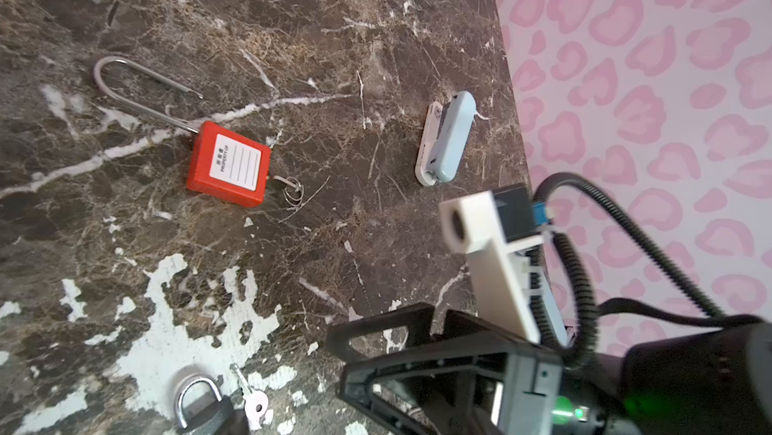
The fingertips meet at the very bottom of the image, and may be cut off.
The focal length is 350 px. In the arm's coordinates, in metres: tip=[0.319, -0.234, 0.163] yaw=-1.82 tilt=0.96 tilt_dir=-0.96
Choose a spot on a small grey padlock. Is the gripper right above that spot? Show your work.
Small grey padlock: at (198, 427)
Spot straight below the gripper: (171, 364)
Offset right in the picture ~ 0.015 m
Offset up in the picture ~ -0.033 m
Picture right, in the arm's axes = (cos(yaw), sin(yaw)) = (cos(-1.82), sin(-1.82)) = (-0.247, -0.969)
Picture up, in the arm's axes = (-sin(yaw), cos(yaw)) = (0.969, -0.247)
Move = offset right * picture right + offset up * picture up = 0.015 * (-0.247, -0.969) + (-0.033) * (0.969, -0.247) = (-0.036, -0.006) m
Goal = tip + move = (0.319, -0.234) + (-0.036, -0.006) = (0.283, -0.240) m
Distance to move = sqrt((-0.036)**2 + (-0.006)**2) = 0.036 m
Lined up (within 0.02 m)? 0.036 >= 0.02, so no
